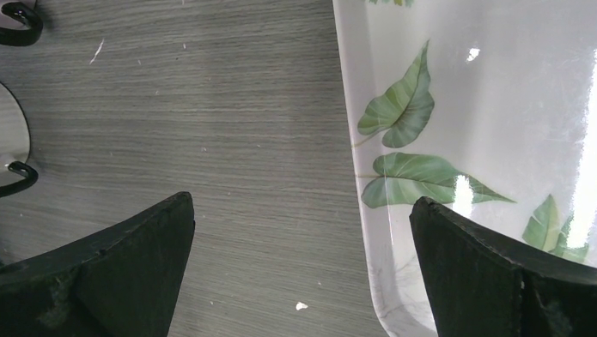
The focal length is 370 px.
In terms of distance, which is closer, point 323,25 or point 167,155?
point 323,25

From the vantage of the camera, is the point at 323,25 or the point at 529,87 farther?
the point at 323,25

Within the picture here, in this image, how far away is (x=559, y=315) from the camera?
62mm

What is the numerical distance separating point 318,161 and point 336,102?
0.038m

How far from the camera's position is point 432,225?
124 mm

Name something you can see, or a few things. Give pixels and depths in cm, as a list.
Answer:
- tray [508,120]: 17.2 cm

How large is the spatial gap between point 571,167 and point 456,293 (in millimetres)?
108

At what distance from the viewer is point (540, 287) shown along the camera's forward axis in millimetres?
66

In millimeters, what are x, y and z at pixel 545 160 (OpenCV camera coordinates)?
(116, -4, 170)

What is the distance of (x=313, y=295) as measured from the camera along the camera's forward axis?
260mm

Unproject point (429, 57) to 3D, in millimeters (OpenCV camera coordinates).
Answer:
(64, -55, 178)

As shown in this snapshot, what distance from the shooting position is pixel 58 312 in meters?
0.071

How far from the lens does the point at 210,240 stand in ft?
0.937

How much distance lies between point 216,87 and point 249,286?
5.84 inches

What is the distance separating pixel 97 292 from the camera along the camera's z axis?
8.4 cm

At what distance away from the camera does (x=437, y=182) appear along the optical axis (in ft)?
0.641

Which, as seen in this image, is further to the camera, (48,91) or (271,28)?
(48,91)

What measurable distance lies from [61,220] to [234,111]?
23.9cm
